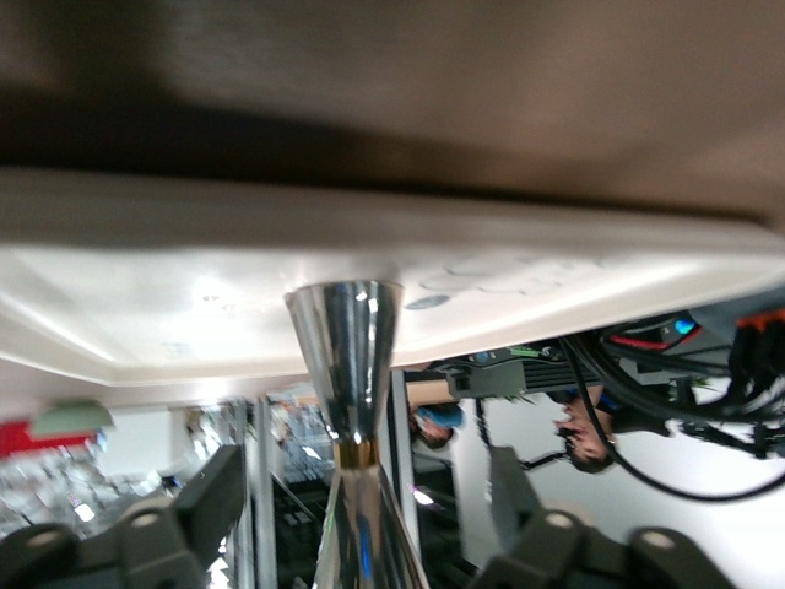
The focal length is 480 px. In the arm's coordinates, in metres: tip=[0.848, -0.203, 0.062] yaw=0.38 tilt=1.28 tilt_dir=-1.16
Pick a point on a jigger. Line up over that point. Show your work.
Jigger: pixel (350, 368)
Going straight down, the gripper lands at: (350, 302)
Error right in the picture ≈ 0.000 m
Error up in the picture ≈ 0.028 m (measured parallel to the ground, though from here the point appears below the landing spot)
Picture right, in the arm's axes = (cos(yaw), sin(yaw)) = (cos(0.38), sin(0.38)) = (0.929, 0.371)
Picture up, in the arm's axes = (-sin(yaw), cos(yaw)) = (-0.371, 0.929)
Move = error right · picture right + error up · picture up = 0.000 · (0.929, 0.371) + 0.028 · (-0.371, 0.929) = (-0.010, 0.026) m
Goal = tip + move = (0.848, -0.203) + (-0.010, 0.026) = (0.838, -0.177) m
Length of the move = √((-0.010)² + 0.026²) = 0.028 m
Lined up before the move (within 0.02 m)? 0.028 ≥ 0.02, so no
